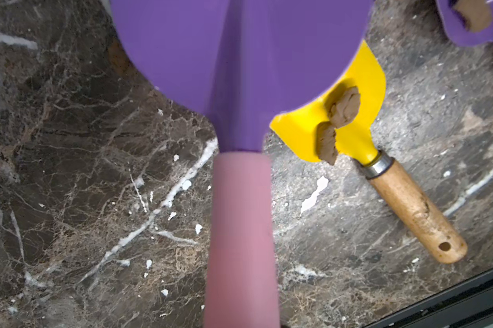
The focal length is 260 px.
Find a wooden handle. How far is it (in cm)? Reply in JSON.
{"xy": [395, 184], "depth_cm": 17.3}
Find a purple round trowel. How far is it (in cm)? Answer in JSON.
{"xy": [240, 34], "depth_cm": 7.3}
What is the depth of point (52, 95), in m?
0.177
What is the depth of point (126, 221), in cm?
21.0
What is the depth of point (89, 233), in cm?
21.5
